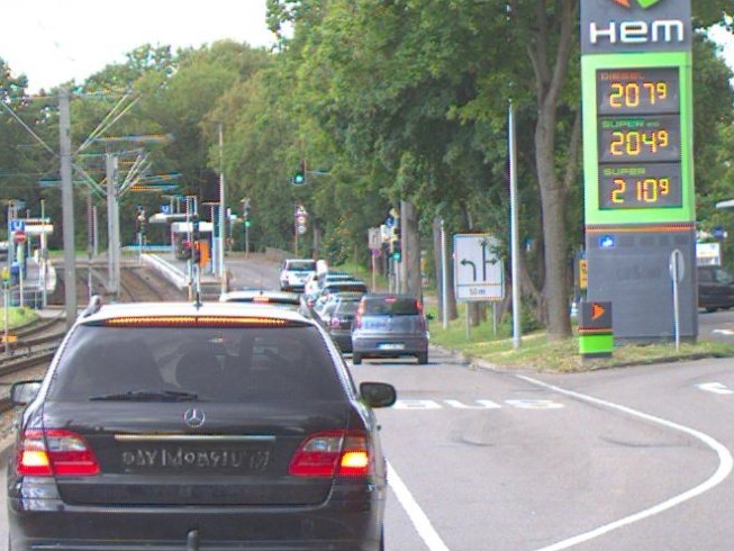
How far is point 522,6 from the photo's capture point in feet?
252

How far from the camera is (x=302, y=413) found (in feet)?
55.5

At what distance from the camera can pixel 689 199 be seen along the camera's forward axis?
7214 centimetres

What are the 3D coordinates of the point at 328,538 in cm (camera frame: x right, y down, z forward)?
(-17, 114, 1687)

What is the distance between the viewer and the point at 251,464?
16918mm

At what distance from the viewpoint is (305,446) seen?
1688 cm

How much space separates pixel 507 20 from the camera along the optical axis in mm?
74558

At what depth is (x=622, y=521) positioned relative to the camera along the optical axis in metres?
25.5

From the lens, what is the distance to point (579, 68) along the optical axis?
7683 centimetres

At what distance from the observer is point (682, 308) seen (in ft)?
236
